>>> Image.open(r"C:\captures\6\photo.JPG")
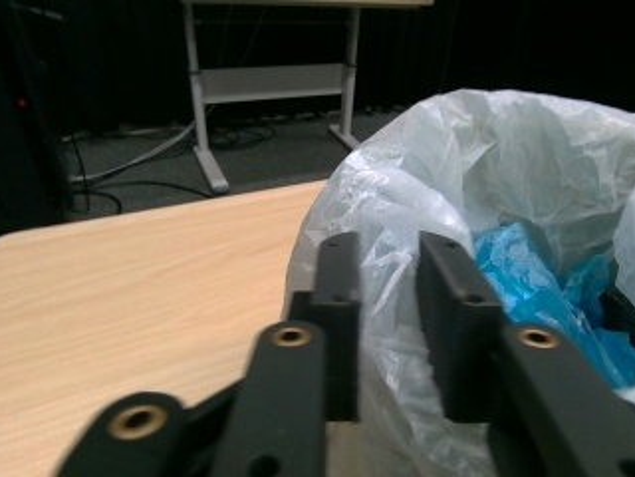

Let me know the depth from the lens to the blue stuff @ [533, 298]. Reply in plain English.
The camera sees the blue stuff @ [533, 298] at a depth of 18.9 centimeters.
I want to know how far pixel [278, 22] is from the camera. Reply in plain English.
In camera coordinates, pixel [278, 22] has a depth of 191.9 centimeters.
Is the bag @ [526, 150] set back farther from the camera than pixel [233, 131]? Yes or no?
no
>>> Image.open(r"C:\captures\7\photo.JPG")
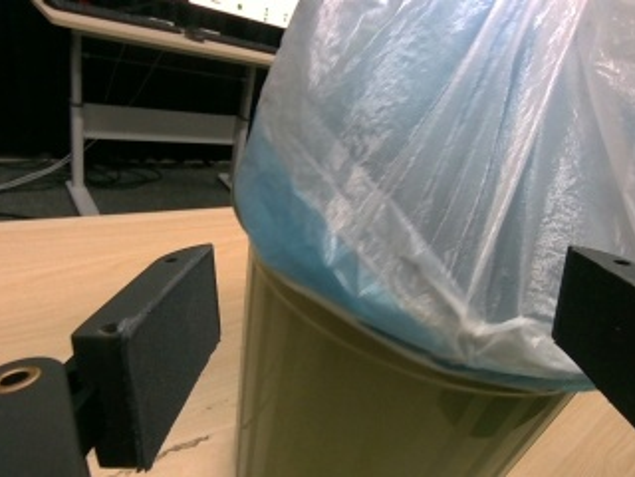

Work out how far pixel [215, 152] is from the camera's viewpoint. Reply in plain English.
The photo places pixel [215, 152] at a depth of 259.8 centimeters.
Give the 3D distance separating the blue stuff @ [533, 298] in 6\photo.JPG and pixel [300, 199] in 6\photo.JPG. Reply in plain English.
The distance of the blue stuff @ [533, 298] in 6\photo.JPG from pixel [300, 199] in 6\photo.JPG is about 36.7 centimeters.
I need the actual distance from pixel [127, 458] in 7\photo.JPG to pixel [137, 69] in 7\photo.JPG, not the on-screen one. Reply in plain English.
The straight-line distance between pixel [127, 458] in 7\photo.JPG and pixel [137, 69] in 7\photo.JPG is 218.3 centimeters.
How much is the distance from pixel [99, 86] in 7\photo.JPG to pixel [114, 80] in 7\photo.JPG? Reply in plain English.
The estimated distance from pixel [114, 80] in 7\photo.JPG to pixel [99, 86] in 7\photo.JPG is 6.3 centimeters.
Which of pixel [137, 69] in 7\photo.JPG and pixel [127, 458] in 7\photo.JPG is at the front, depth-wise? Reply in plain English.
Measured from the camera, the closer of pixel [137, 69] in 7\photo.JPG and pixel [127, 458] in 7\photo.JPG is pixel [127, 458] in 7\photo.JPG.
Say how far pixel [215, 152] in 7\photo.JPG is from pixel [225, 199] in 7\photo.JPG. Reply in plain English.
The segment joining pixel [215, 152] in 7\photo.JPG and pixel [225, 199] in 7\photo.JPG has a length of 48.4 centimeters.
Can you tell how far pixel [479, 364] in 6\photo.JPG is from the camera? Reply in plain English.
The z-distance from the camera to pixel [479, 364] in 6\photo.JPG is 7.7 centimeters.
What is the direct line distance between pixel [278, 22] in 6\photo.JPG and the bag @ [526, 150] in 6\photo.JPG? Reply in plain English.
The 3D distance between pixel [278, 22] in 6\photo.JPG and the bag @ [526, 150] in 6\photo.JPG comes to 194.4 centimeters.
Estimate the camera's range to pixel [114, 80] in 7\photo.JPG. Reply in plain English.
The range from the camera to pixel [114, 80] in 7\photo.JPG is 194.4 centimeters.
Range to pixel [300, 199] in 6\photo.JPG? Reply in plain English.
Seen from the camera, pixel [300, 199] in 6\photo.JPG lies at a depth of 52.9 centimeters.
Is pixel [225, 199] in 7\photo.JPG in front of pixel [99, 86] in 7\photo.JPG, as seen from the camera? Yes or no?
no
